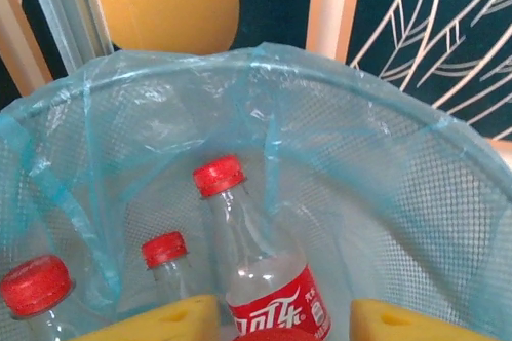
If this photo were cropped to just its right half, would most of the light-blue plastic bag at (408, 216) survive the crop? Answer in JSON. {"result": "yes"}
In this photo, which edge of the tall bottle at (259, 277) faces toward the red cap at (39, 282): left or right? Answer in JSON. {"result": "left"}
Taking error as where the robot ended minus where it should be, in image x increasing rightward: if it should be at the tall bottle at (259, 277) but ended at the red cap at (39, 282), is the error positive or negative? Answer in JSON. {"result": "negative"}
